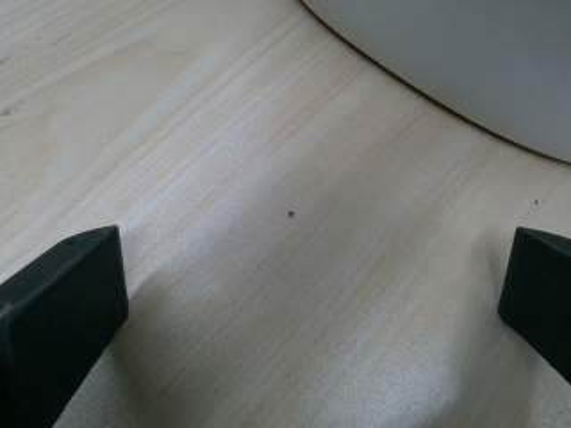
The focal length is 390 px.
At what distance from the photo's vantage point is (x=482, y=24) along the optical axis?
9.9 centimetres

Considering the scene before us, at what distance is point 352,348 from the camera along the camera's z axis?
95 mm

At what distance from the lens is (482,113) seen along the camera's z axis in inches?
4.64

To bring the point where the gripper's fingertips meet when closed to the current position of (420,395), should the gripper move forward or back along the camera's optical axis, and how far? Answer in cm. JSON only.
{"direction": "back", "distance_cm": 2.3}

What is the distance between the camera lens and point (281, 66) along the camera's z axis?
13.6cm

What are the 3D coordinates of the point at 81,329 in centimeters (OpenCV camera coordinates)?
(-3.7, 2.1, 7.0)

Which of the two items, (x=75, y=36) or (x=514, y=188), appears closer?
(x=514, y=188)

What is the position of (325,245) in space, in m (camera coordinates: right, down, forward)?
(0.011, 0.009, 0.107)

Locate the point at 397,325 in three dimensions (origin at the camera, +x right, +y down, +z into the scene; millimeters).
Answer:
(28, 28, 98)

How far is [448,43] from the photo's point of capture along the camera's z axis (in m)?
0.109

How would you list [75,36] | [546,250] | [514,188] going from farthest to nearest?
[75,36] → [514,188] → [546,250]

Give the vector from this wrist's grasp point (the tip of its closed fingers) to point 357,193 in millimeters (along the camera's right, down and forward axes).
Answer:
(14, -14, 1)

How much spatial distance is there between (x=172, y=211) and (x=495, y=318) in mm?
91

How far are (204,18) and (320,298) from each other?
0.376 ft

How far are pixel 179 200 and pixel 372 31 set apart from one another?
0.268ft

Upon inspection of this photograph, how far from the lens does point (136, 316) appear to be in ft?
0.319

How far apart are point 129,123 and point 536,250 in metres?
0.116

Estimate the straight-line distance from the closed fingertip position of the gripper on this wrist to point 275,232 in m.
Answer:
0.012

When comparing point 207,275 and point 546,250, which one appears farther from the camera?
point 207,275

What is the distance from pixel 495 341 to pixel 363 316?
0.033 metres

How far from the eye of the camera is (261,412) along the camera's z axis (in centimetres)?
8.9

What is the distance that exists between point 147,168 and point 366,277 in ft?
0.235

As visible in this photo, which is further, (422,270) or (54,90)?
(54,90)

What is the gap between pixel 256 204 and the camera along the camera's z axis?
4.41 inches

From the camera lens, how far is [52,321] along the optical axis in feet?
0.205

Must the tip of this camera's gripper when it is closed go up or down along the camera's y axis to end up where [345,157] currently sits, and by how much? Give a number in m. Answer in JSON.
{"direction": "up", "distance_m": 0.025}

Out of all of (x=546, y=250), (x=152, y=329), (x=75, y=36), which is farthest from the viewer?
(x=75, y=36)
